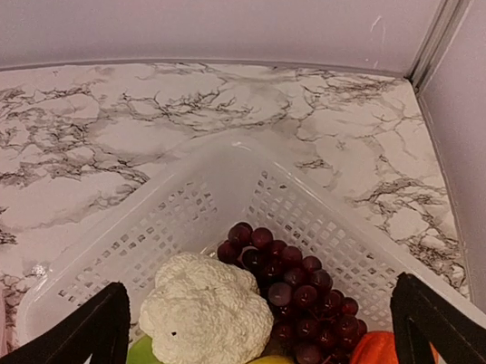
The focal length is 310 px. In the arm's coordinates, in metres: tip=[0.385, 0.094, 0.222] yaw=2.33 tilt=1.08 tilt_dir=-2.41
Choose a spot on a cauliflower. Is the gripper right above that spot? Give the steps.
Cauliflower: at (205, 314)
Spot straight below the gripper: (248, 324)
Gap right in the picture ≈ -0.031 m
Gap up in the picture ≈ 0.006 m
Picture right, in the arm's axes = (cos(yaw), sin(yaw)) = (cos(2.33), sin(2.33)) = (-0.688, 0.725)
Picture up, in the arm's axes = (-sin(yaw), cos(yaw)) = (-0.725, -0.688)
Move = gap right × picture right + gap up × picture up = -0.031 × (-0.688, 0.725) + 0.006 × (-0.725, -0.688) = (0.017, -0.027) m
Target = tip + move = (0.385, 0.094) + (0.017, -0.027) = (0.402, 0.067) m
Distance to move = √(0.017² + (-0.027)²) = 0.032 m
Lined up (within 0.02 m)? 0.032 ≥ 0.02, so no
